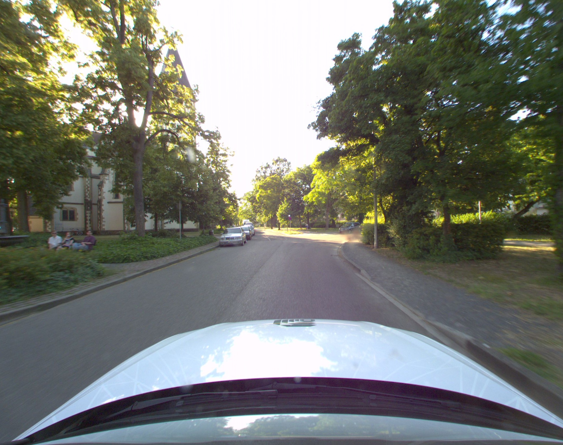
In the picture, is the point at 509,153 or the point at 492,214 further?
the point at 492,214

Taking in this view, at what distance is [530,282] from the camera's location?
5.10 meters

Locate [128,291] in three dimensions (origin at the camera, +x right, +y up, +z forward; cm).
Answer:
(-372, -165, 637)

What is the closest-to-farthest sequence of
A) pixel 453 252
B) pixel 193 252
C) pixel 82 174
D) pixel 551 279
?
pixel 551 279 < pixel 453 252 < pixel 193 252 < pixel 82 174

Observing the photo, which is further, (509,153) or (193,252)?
(193,252)

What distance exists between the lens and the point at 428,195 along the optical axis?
7.93 m

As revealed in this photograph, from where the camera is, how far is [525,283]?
5.08 metres

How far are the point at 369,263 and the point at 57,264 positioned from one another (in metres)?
9.25

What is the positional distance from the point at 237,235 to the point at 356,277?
1307 centimetres

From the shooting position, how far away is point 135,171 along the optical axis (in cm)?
1455

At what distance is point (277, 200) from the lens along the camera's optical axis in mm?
59651

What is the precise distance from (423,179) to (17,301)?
36.3 ft

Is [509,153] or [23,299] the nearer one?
[23,299]

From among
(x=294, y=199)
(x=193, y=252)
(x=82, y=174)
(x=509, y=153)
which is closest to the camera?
(x=509, y=153)

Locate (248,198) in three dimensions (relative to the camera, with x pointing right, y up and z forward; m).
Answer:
(-9.06, 6.77, 71.73)

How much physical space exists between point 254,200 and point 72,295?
6480cm

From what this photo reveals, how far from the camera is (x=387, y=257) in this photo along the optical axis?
1029 centimetres

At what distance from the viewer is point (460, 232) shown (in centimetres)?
931

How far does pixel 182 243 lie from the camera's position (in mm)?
15972

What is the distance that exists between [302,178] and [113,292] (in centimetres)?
5436

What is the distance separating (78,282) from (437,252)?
419 inches

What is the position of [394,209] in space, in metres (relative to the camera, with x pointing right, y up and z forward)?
(5.52, 0.63, 12.15)

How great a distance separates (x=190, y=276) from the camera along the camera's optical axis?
7.95 m
